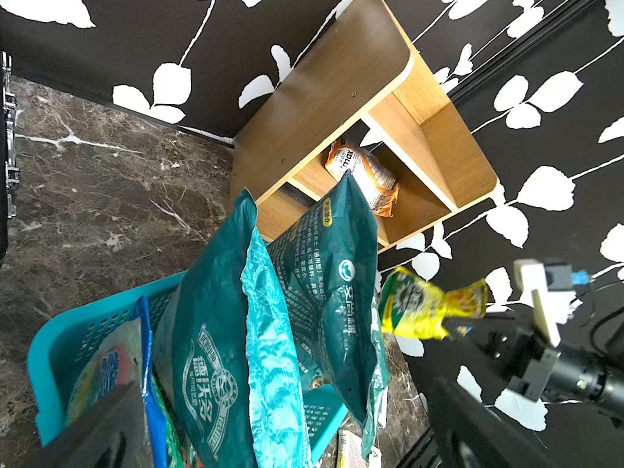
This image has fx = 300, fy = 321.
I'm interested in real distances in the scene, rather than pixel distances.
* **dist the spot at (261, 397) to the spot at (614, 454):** 90 cm.
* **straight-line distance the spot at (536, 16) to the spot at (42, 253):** 106 cm.
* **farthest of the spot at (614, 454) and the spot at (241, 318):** The spot at (614, 454).
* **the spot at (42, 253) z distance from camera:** 33 cm.
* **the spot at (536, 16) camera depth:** 74 cm.
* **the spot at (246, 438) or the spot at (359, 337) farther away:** The spot at (359, 337).
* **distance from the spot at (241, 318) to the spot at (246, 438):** 6 cm.
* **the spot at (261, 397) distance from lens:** 18 cm.
